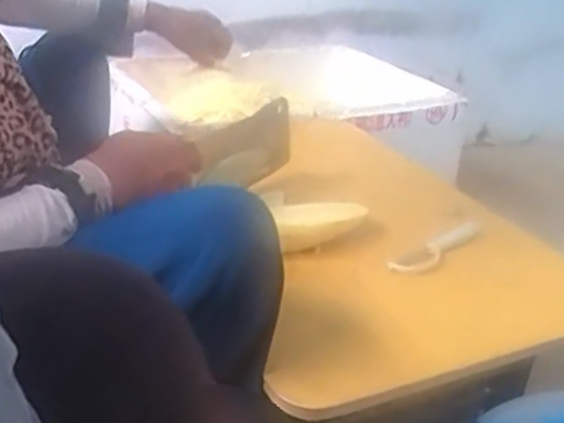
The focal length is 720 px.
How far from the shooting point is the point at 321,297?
0.689m

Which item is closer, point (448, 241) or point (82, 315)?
point (82, 315)

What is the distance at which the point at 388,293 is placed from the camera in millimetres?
706

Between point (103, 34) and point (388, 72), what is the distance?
2.142 ft

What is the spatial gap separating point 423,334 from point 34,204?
0.349 meters

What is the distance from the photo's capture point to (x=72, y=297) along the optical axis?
0.344 meters

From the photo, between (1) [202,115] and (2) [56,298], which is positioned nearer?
(2) [56,298]

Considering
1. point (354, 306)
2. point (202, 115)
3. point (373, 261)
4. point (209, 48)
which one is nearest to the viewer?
point (354, 306)

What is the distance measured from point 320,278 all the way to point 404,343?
0.424 feet

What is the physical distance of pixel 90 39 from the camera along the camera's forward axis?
3.199ft

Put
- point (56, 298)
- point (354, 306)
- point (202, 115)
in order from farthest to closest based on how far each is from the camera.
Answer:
point (202, 115), point (354, 306), point (56, 298)

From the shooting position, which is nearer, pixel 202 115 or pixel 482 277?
pixel 482 277

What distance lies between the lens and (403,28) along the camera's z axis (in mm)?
1616

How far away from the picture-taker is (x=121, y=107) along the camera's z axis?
3.955ft

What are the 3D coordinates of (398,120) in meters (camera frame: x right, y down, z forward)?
(0.205, -0.161, 1.263)

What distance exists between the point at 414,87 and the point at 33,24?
30.23 inches

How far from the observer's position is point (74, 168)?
62.0cm

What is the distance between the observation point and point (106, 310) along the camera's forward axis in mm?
344

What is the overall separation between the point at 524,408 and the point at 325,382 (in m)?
0.363

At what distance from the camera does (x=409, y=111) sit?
122.8cm

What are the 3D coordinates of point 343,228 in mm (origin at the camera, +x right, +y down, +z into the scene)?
(68, 19, 796)

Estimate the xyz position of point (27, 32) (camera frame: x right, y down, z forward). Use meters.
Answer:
(-0.335, -0.236, 0.944)

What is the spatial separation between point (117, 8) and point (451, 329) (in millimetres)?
633
